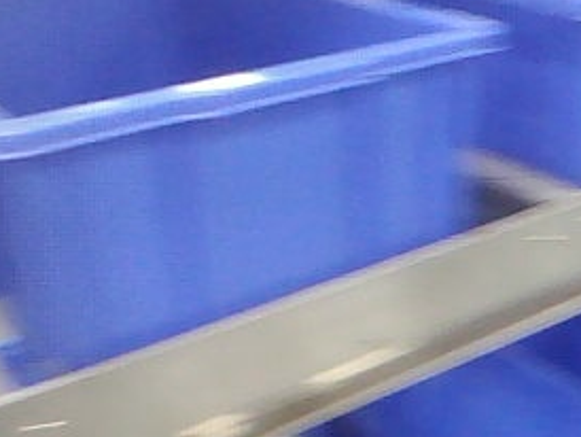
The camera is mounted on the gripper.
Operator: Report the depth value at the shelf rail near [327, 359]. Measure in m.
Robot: 0.712
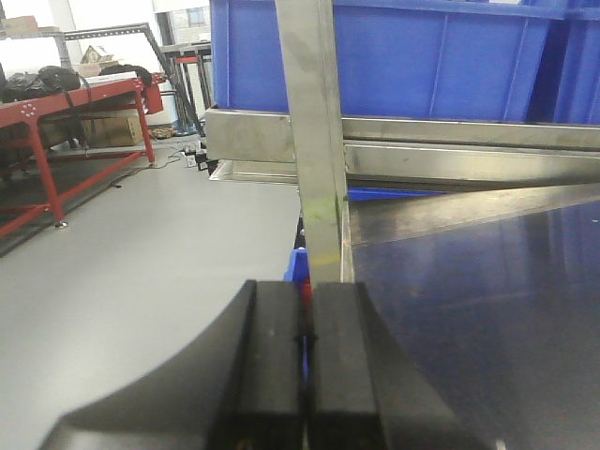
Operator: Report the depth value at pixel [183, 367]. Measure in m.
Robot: 0.079
